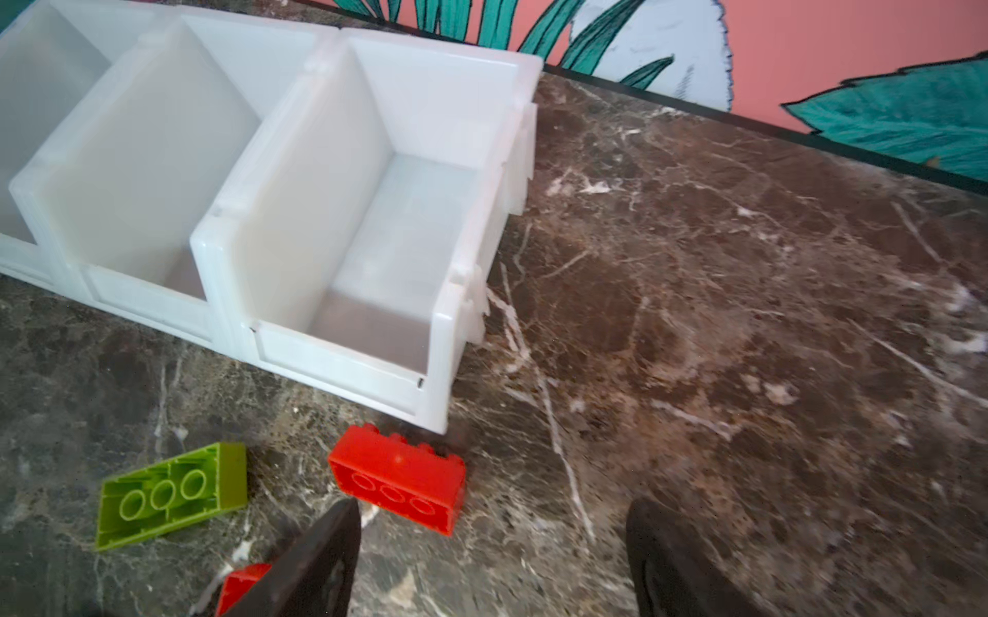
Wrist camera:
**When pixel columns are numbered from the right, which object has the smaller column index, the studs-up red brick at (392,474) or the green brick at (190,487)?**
the studs-up red brick

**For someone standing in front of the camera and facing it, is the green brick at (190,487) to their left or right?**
right

